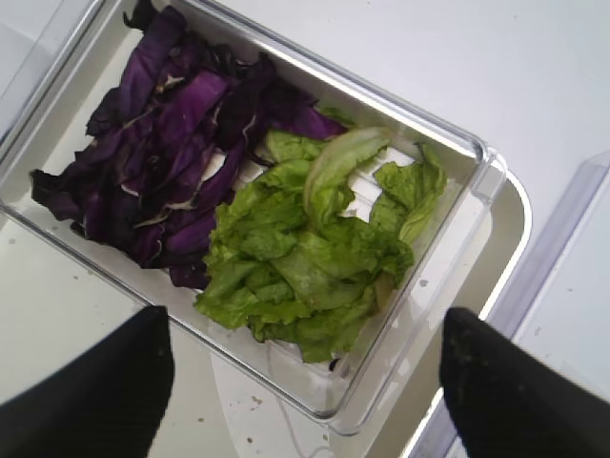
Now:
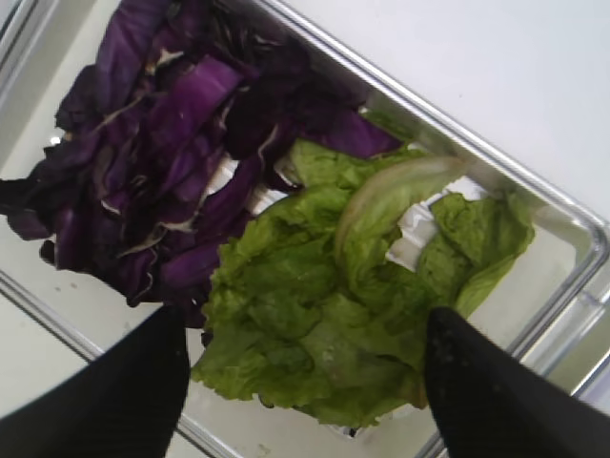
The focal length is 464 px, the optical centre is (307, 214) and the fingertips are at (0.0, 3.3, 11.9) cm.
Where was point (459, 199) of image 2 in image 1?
[393, 166]
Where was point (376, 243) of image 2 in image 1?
[334, 194]
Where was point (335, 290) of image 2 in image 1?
[306, 230]
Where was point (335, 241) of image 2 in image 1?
[303, 195]
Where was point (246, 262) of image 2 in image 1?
[237, 220]
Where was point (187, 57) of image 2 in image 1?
[186, 81]
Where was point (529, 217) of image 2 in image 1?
[440, 163]
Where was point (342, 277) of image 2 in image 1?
[311, 220]
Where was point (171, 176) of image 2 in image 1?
[175, 167]
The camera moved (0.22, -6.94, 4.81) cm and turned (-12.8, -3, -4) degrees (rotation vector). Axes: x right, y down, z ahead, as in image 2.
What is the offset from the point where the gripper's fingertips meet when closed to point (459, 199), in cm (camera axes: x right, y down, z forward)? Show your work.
Match in image 1: (393, 166)
Lens distortion: small
With the camera's turn undone = (393, 166) rotated by (12.8, 3, 4) degrees = (430, 63)
Parallax in y = 63 − 199 = -136 px
Pixels from centre = 63 − 214 = -151 px
Depth = (focal length × move down − pixels from centre × move ahead) ÷ parallax = (464 × (-6.94) − (-151) × 4.81) ÷ (-136) = (-3220.16 − (-726.31)) ÷ (-136) = -2493.85 ÷ (-136) = 18.3 cm
Right of the camera = (x − centre x) × depth ÷ focal length = (459 − 307) × 18.3 ÷ 464 = 6.0 cm
Down from the camera = (y − centre y) × depth ÷ focal length = (199 − 214) × 18.3 ÷ 464 = -0.6 cm
From the fingertips = (right, down, depth) − fingertips = (6.0, -0.6, 18.3) − (0.0, 3.3, 11.9) = (6.0, -3.9, 6.4) cm
Would closing now pinch that exact spot? no
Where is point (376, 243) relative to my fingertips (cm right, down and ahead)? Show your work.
Match in image 1: (334, 194)
Lens distortion: small
With the camera's turn undone = (334, 194) rotated by (12.8, 3, 4) degrees = (365, 90)
Parallax in y = 90 − 243 = -153 px
Pixels from centre = 90 − 214 = -124 px
Depth = (focal length × move down − pixels from centre × move ahead) ÷ parallax = (464 × (-6.94) − (-124) × 4.81) ÷ (-153) = (-3220.16 − (-596.44)) ÷ (-153) = -2623.72 ÷ (-153) = 17.1 cm
Right of the camera = (x − centre x) × depth ÷ focal length = (376 − 307) × 17.1 ÷ 464 = 2.5 cm
Down from the camera = (y − centre y) × depth ÷ focal length = (243 − 214) × 17.1 ÷ 464 = 1.1 cm
From the fingertips = (right, down, depth) − fingertips = (2.5, 1.1, 17.1) − (0.0, 3.3, 11.9) = (2.5, -2.2, 5.2) cm
Would closing now pinch that exact spot? no
